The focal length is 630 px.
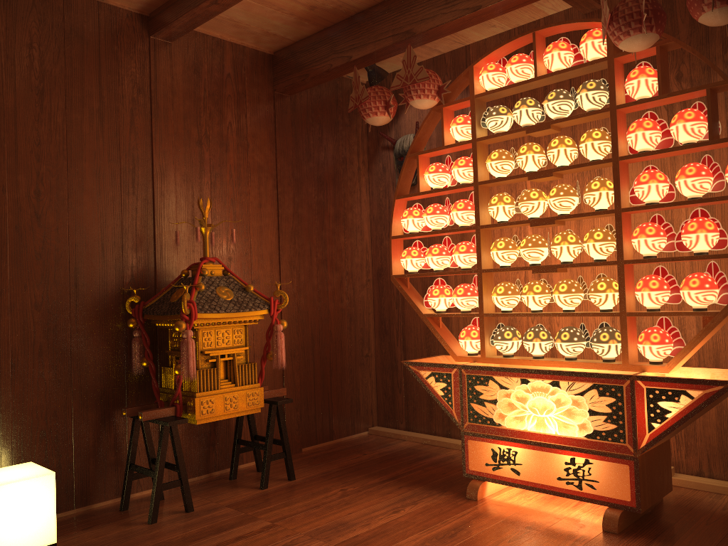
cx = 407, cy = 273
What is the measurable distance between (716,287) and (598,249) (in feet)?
1.62

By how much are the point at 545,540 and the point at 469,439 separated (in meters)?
0.69

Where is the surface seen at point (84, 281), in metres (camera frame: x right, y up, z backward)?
(-1.58, -0.04, -3.07)

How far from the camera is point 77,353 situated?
9.93ft

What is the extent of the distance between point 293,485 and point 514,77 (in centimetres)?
235

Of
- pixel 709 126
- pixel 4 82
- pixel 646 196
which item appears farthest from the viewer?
pixel 4 82

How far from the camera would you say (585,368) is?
2.77 metres

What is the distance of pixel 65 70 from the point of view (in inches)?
120

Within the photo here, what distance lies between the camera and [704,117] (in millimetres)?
2481

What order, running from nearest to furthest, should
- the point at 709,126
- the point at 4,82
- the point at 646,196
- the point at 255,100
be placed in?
the point at 709,126 < the point at 646,196 < the point at 4,82 < the point at 255,100

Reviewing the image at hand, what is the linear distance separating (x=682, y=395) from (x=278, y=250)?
2.50m

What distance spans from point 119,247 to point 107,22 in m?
1.15

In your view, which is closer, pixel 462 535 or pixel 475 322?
pixel 462 535

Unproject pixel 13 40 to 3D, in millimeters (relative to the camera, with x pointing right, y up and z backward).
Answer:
(-1815, 1070, -2889)

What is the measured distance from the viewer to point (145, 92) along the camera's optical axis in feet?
11.0

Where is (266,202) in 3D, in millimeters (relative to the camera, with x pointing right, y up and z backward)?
(-873, 434, -3892)

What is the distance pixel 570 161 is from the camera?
2.88m

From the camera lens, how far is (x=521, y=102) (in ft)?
9.79

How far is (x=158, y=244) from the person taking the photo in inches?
132

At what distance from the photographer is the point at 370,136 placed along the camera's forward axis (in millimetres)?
4558

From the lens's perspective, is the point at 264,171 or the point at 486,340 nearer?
the point at 486,340

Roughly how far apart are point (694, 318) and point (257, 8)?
2762 mm

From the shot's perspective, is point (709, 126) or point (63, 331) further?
point (63, 331)
